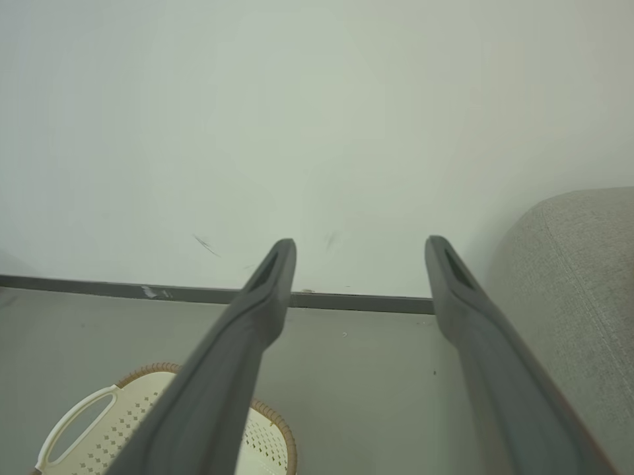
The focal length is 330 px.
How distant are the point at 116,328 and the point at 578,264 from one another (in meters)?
0.833

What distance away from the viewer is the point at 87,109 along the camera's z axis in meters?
0.505

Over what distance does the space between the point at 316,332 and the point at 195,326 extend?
26.2 centimetres

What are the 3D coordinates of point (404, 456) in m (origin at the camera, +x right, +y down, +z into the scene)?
(0.125, 0.316, 0.458)

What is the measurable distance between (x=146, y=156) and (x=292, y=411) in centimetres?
47.5

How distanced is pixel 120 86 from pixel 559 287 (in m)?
0.587

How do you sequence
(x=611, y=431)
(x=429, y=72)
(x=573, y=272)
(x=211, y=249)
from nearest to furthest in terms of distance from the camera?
(x=611, y=431) < (x=573, y=272) < (x=429, y=72) < (x=211, y=249)

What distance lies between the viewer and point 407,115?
1.317 feet

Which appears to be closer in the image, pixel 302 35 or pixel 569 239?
pixel 569 239

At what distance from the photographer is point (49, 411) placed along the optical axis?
597 mm

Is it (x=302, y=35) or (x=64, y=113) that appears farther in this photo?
(x=64, y=113)

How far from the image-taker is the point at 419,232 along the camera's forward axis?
0.514 meters

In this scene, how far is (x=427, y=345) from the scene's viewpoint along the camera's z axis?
0.590m

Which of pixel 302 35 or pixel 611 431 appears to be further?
pixel 302 35

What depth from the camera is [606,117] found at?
1.132ft

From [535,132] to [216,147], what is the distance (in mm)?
433

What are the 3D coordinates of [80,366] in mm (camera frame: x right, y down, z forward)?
(-468, 257, 670)

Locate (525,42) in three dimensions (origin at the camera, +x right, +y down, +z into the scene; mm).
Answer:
(220, -207, 322)

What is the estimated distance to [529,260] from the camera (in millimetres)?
327

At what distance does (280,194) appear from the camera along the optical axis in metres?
0.526

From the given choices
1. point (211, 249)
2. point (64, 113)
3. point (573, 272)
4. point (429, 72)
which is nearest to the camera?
point (573, 272)

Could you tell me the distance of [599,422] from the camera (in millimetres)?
201

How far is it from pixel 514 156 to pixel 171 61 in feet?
1.507
